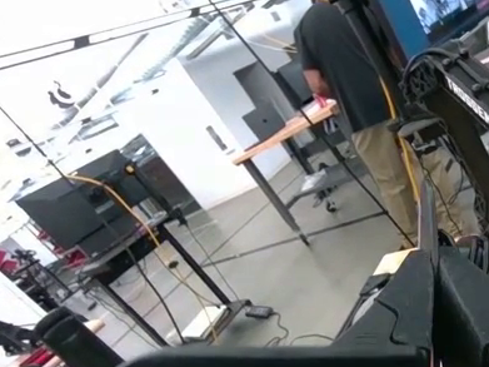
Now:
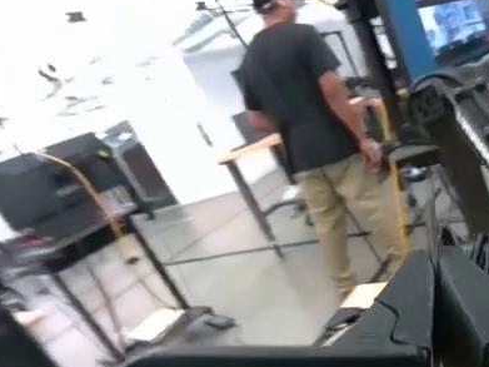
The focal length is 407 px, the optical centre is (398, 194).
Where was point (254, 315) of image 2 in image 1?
[291, 302]
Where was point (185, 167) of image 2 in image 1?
[203, 171]
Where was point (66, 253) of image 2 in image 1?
[111, 266]
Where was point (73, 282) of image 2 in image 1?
[122, 291]
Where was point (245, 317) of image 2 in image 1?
[283, 305]
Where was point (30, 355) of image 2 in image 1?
[103, 356]
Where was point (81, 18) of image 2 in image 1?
[86, 42]
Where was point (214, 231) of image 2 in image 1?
[242, 228]
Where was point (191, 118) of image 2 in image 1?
[201, 122]
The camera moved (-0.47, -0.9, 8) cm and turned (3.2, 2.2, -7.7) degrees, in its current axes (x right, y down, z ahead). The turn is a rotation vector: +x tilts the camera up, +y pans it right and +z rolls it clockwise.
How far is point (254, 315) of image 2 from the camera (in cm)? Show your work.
Same point in image 1: (291, 302)
Lens distortion: small
Without the rotation = (291, 302) rotated by (-3.2, -2.2, 7.7) degrees = (257, 311)
Shift in y = 311 - 315 = -4 px, too small to triangulate
Depth ~ 263.7 cm
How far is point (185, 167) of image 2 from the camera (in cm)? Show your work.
Same point in image 1: (203, 171)
Lens distortion: small
Without the rotation = (203, 171) rotated by (-3.2, -2.2, 7.7) degrees = (188, 166)
Shift in x = 188 - 185 = 3 px, too small to triangulate
Depth ~ 525.7 cm
